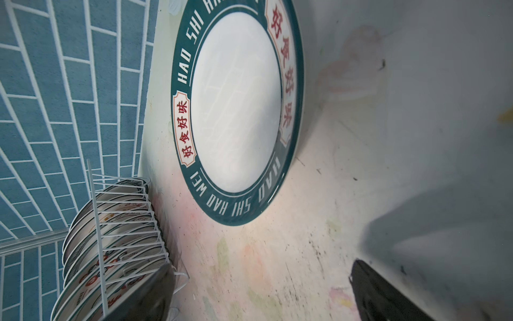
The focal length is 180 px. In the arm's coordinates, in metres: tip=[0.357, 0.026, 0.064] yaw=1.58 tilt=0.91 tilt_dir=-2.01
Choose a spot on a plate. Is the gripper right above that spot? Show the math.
Plate: pixel (237, 74)
Spot straight below the gripper: (312, 239)
Error right in the image: about -0.078 m
Error up in the image: about 0.123 m
Image right, in the arm's axes = (cos(yaw), sin(yaw)) = (cos(1.58), sin(1.58)) = (-0.009, 1.000)
Image up, in the arm's axes = (-sin(yaw), cos(yaw)) = (-1.000, -0.009)
Move = error right * image right + error up * image up = -0.078 * (-0.009, 1.000) + 0.123 * (-1.000, -0.009) = (-0.122, -0.079) m
New position = tip + move = (0.357, 0.026) + (-0.122, -0.079) = (0.235, -0.053) m
Distance to move = sqrt((-0.122)^2 + (-0.079)^2) = 0.145 m
Lined up (within 0.02 m)? 0.145 >= 0.02, so no
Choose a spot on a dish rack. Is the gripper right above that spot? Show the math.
Dish rack: pixel (120, 282)
Spot straight below the gripper: (312, 239)
Error right in the image: about -0.283 m
Error up in the image: about -0.141 m
Image right, in the arm's axes = (cos(yaw), sin(yaw)) = (cos(1.58), sin(1.58)) = (-0.009, 1.000)
Image up, in the arm's axes = (-sin(yaw), cos(yaw)) = (-1.000, -0.009)
Move = error right * image right + error up * image up = -0.283 * (-0.009, 1.000) + (-0.141) * (-1.000, -0.009) = (0.144, -0.282) m
New position = tip + move = (0.357, 0.026) + (0.144, -0.282) = (0.501, -0.256) m
Distance to move = sqrt(0.144^2 + (-0.282)^2) = 0.317 m
Lined up (within 0.02 m)? 0.317 >= 0.02, so no
